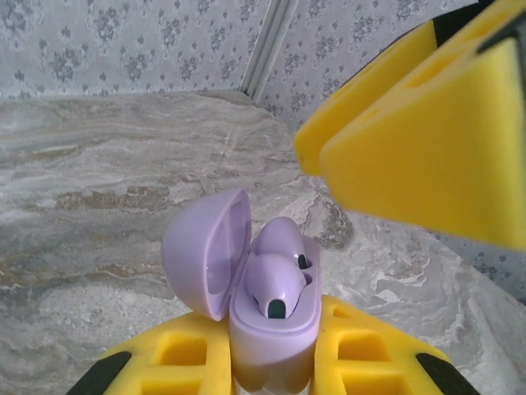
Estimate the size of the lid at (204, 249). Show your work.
Physical size ~ 2.9 cm
Edges: (184, 303), (226, 191)
Apparent size = sqrt((226 - 184)**2 + (303 - 191)**2) = 120 px
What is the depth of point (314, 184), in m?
0.552
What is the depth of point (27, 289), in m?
0.252
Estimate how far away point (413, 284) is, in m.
0.450
